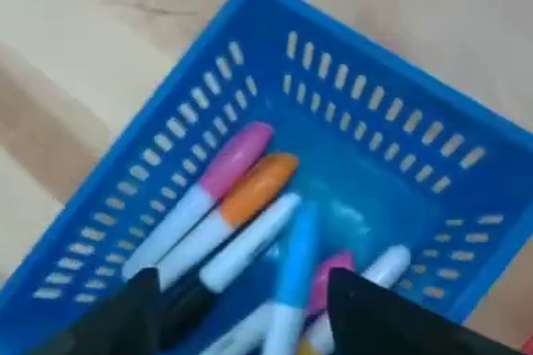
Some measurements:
(1) Would shoving the blue bin located at <426, 174> rightward bring it closer to the middle of the picture?
Solution: no
(2) To hide the part of the blue bin located at <426, 174>, which half of the photo should you cover, the left or right?
Solution: right
